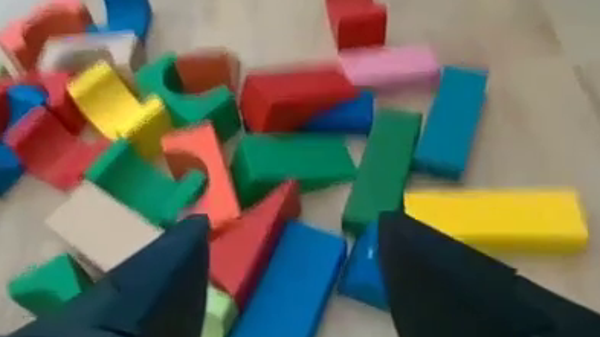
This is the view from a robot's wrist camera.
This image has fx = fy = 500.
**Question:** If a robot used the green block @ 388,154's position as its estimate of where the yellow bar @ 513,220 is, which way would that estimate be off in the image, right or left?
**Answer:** left

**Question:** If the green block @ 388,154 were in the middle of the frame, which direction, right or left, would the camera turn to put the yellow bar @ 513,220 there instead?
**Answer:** right

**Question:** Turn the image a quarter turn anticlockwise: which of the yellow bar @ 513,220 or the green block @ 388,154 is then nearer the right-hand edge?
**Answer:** the yellow bar

